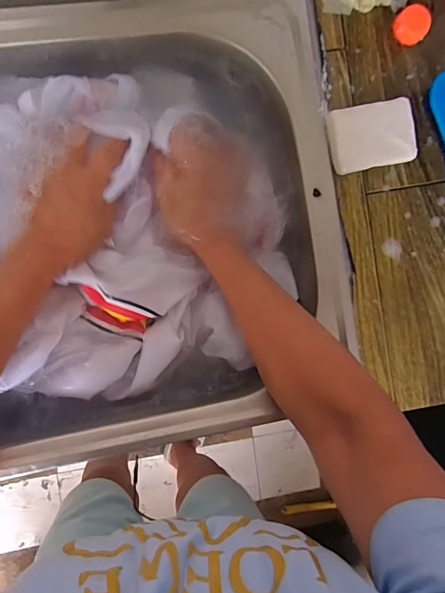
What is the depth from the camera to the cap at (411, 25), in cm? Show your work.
Edge pixels: (412, 3), (412, 46)
Real size across the view ≈ 4.1 cm
Apparent size = 46 - 3 = 43 px
Focal length ≈ 400 px
Distance from the camera = focal length × real size / apparent size = 400 × 4.1 / 43 = 38.1 cm
